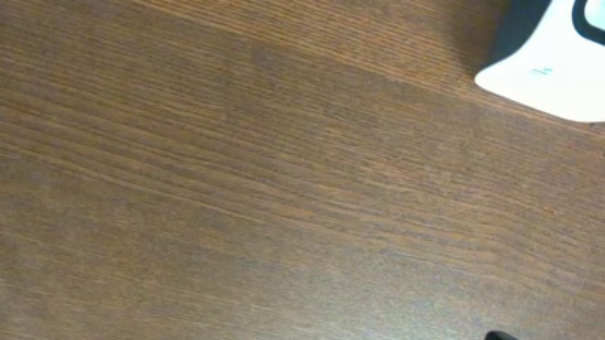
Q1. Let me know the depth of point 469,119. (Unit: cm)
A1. About 32.7 centimetres from the camera.

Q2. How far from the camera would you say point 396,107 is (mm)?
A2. Maybe 315 millimetres.

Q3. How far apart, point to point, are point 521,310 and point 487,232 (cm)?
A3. Roughly 6.1 centimetres.

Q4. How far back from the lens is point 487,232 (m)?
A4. Its depth is about 0.335 metres.

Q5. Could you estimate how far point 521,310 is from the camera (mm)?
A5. The camera is 344 millimetres from point 521,310.

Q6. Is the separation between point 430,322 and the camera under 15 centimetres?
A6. No

